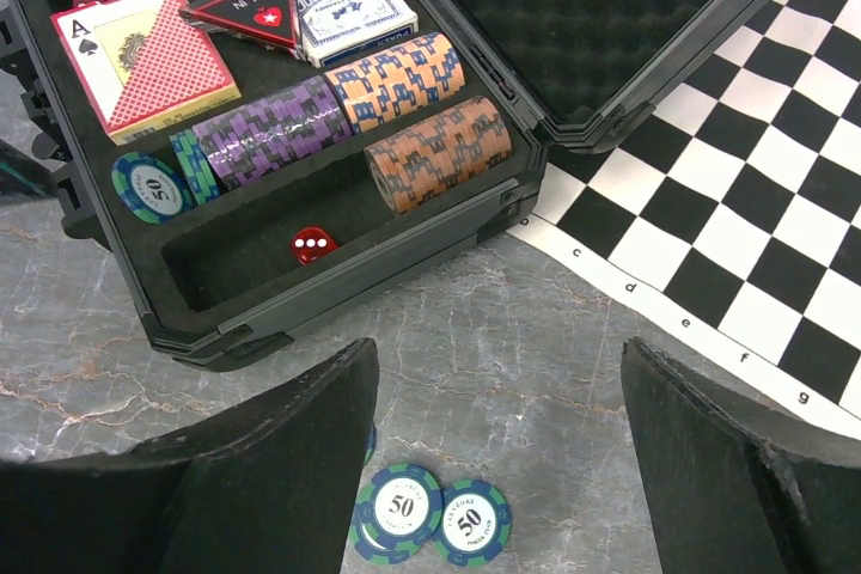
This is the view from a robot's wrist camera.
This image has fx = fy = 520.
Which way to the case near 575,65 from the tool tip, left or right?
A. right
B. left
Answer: A
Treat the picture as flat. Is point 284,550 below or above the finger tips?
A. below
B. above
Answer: A
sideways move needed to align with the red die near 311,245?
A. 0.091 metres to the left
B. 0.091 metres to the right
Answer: A
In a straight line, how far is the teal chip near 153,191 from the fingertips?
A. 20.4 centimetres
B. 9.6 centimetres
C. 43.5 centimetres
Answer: A
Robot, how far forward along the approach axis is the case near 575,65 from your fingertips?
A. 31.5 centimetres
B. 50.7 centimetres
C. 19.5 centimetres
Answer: C
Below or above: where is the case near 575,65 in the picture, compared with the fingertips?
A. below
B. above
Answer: B
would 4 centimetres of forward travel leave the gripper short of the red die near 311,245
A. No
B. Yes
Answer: B
